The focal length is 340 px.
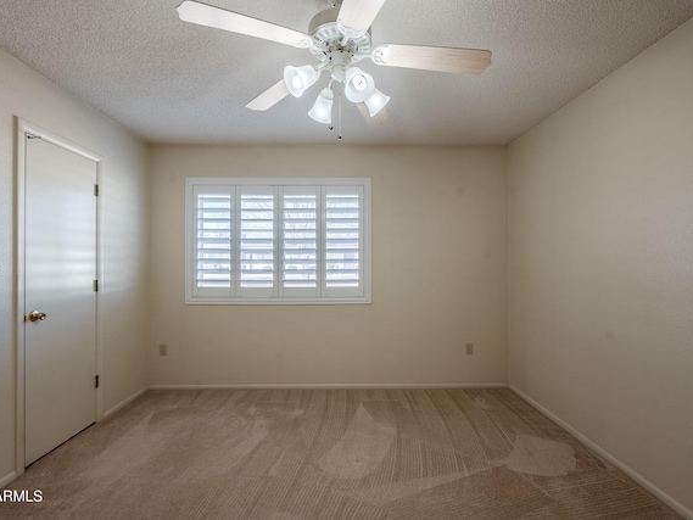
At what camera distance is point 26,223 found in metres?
2.18

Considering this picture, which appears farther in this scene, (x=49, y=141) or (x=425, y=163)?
(x=425, y=163)

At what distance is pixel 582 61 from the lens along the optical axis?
2.16 meters

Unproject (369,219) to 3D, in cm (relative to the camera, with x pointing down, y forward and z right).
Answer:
(-43, 363, 24)

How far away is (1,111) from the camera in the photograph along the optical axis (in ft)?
6.67

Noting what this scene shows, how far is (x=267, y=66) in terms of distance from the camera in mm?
2179

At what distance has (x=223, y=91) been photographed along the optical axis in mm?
2495

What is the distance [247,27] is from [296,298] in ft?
8.68

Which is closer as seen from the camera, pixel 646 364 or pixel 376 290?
pixel 646 364

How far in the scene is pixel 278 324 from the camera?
362cm

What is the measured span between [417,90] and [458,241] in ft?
5.60

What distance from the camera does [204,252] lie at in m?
3.58

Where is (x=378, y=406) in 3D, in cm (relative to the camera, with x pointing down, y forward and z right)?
(135, 316, 29)

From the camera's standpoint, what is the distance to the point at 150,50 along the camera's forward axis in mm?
2017

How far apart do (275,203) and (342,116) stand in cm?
116

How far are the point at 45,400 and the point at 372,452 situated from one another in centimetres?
227

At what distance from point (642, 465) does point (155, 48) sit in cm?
381

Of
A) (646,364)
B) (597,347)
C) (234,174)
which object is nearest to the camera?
(646,364)

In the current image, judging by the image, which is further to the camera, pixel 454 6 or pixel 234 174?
pixel 234 174

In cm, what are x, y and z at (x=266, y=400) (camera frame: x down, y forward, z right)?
(135, 330, -78)

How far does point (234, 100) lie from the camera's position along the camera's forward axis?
2624 mm

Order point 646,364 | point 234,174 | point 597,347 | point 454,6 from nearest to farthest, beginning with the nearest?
1. point 454,6
2. point 646,364
3. point 597,347
4. point 234,174

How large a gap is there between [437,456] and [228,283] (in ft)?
8.20
